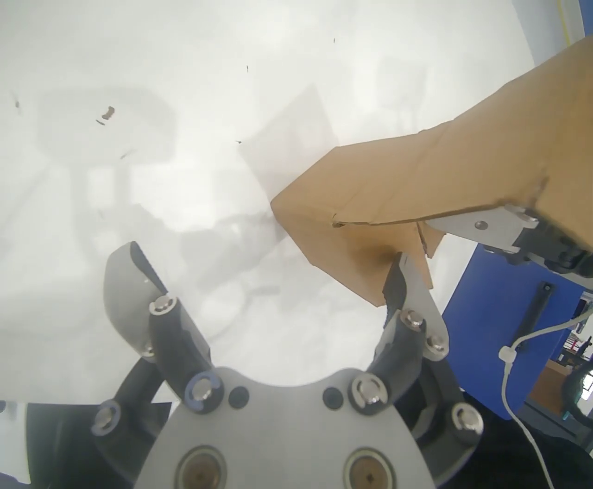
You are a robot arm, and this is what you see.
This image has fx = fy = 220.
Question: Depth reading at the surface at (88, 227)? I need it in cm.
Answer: 13.0 cm

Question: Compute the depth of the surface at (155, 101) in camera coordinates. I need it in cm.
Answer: 12.7 cm

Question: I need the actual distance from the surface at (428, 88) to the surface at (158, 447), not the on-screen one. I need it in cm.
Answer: 32.8 cm

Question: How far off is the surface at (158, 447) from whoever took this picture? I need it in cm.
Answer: 4.9 cm

